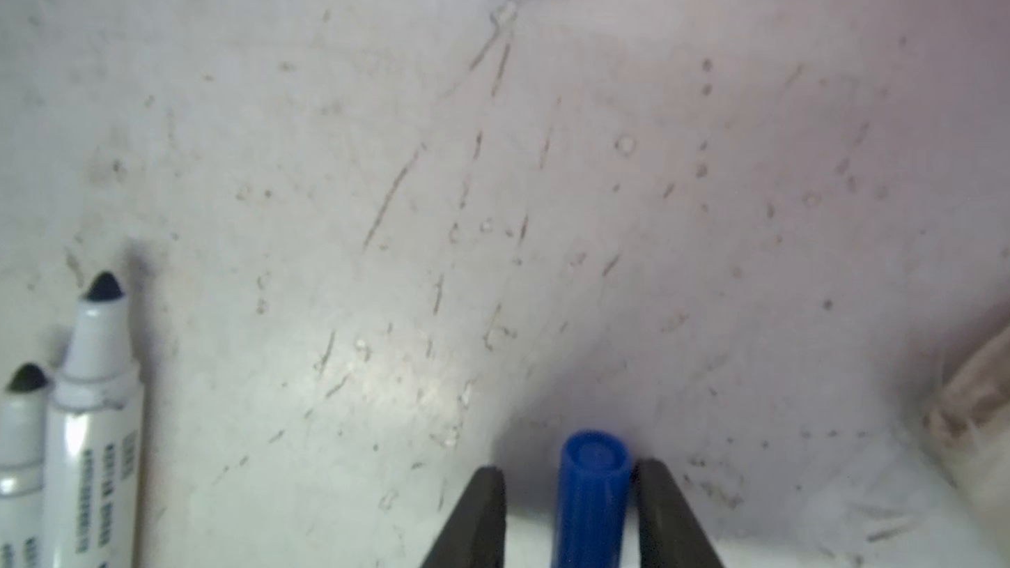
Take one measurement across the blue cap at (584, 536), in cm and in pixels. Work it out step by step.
True size ~ 1.2 cm
Opposite edges: (554, 533), (621, 540)
Apparent size = sqrt((621 - 554)**2 + (540 - 533)**2) = 67 px
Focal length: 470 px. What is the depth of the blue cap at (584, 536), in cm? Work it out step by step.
Depth = focal length * true size / apparent size = 470 * 1.2 / 67 = 8.4 cm
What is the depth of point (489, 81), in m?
0.08
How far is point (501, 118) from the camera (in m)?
0.08
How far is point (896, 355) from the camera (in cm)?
8.8
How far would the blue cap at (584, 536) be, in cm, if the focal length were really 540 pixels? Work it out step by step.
Depth = focal length * true size / apparent size = 540 * 1.2 / 67 = 9.7 cm
